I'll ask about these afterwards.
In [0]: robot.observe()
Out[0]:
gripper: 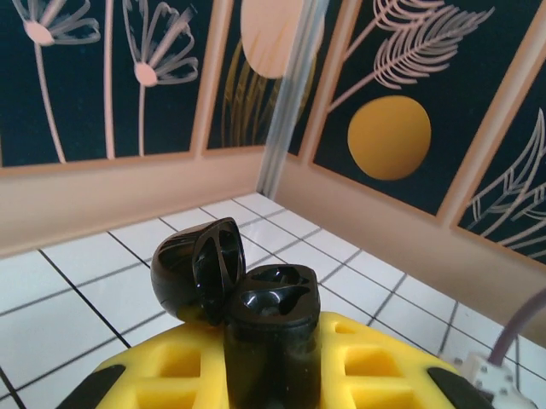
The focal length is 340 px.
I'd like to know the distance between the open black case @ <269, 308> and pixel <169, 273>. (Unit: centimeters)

roughly 2.5 cm

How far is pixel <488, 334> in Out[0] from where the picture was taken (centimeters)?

roughly 55.5 cm

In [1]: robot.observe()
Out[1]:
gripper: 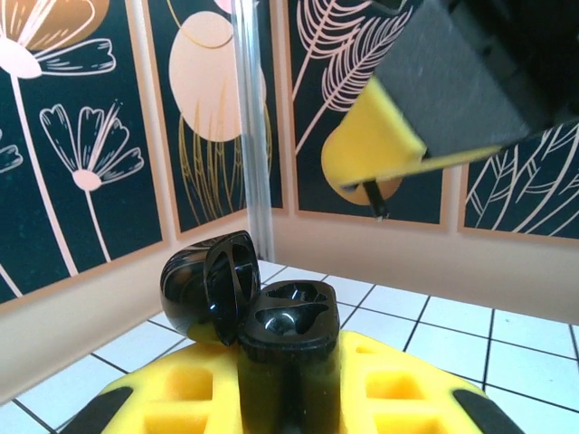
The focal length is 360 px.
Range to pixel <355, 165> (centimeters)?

roughly 13.8 cm

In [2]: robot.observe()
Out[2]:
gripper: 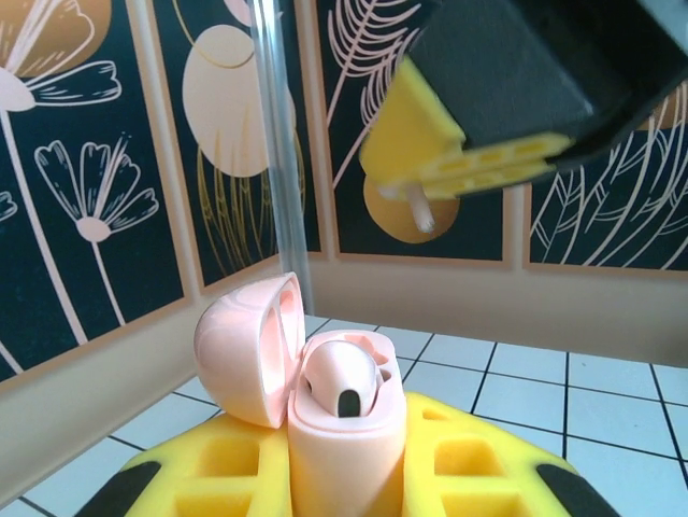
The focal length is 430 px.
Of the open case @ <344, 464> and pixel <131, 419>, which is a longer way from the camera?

pixel <131, 419>

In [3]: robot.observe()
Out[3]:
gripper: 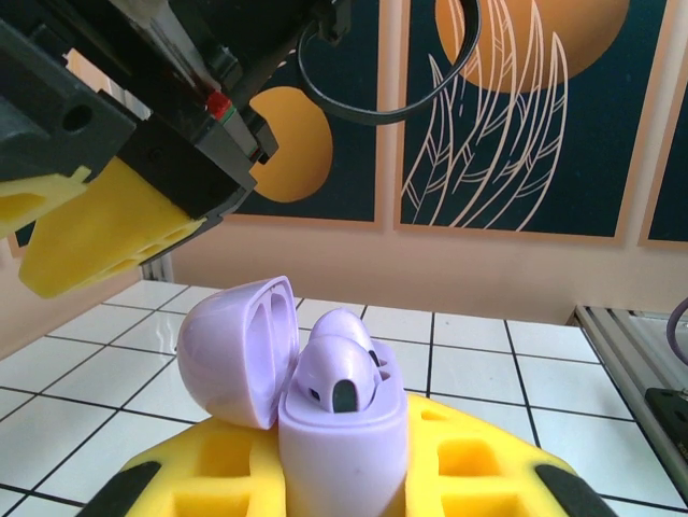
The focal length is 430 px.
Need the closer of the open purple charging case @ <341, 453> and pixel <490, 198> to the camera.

the open purple charging case @ <341, 453>

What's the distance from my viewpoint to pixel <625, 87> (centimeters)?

roughly 54.5 cm

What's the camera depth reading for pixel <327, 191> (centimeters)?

roughly 68.7 cm

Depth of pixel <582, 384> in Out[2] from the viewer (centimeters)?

roughly 53.9 cm

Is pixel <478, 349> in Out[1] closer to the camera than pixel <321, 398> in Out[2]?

no

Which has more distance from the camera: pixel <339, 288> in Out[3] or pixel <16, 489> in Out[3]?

pixel <339, 288> in Out[3]

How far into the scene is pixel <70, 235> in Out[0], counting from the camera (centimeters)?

roughly 52.7 cm

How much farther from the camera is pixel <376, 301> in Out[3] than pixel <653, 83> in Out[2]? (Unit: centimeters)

60.7 cm

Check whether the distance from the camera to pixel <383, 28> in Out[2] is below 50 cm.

no

